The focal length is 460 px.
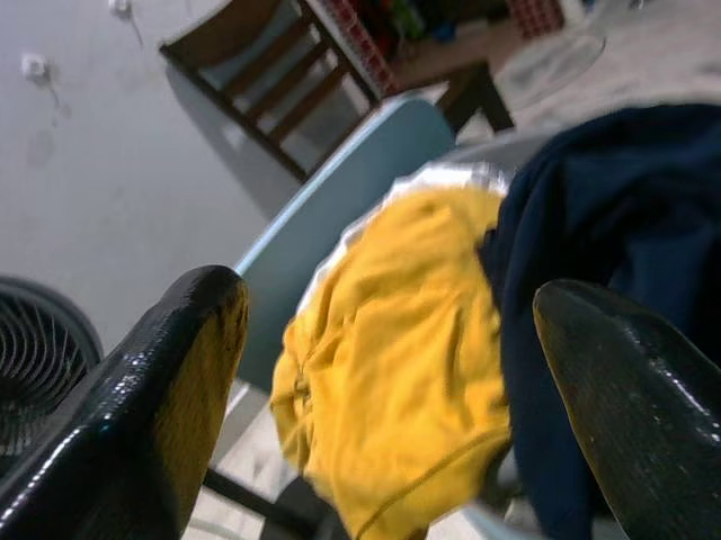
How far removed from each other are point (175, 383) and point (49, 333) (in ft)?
2.01

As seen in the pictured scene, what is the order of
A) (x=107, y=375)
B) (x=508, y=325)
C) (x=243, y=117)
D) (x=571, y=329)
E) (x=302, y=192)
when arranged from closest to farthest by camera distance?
(x=107, y=375) → (x=571, y=329) → (x=508, y=325) → (x=302, y=192) → (x=243, y=117)

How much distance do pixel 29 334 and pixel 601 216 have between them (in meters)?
0.62

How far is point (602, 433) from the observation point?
0.08 m

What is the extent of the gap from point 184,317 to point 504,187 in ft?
1.17

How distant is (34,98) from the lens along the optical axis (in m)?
0.95

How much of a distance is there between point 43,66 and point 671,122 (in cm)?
115.3

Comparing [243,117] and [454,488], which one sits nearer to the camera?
[454,488]

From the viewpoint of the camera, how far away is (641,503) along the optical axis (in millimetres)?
68

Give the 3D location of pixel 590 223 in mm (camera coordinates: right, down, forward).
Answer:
(124, -27, 243)

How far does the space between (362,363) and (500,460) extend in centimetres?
10.2

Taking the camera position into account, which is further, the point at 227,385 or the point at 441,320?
the point at 441,320

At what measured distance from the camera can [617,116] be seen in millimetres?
274

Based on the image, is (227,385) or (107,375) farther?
(227,385)

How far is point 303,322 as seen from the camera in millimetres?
364

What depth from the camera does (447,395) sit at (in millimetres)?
266

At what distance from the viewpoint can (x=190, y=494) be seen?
7.1 cm

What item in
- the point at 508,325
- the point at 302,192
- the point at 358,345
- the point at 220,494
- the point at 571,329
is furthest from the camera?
the point at 220,494

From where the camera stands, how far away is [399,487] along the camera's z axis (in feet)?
0.83

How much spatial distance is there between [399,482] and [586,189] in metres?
0.19

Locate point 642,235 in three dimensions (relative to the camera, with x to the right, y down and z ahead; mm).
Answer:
(144, -19, 229)

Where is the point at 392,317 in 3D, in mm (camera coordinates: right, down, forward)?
(22, 31, 312)

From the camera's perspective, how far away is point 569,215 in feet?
0.82
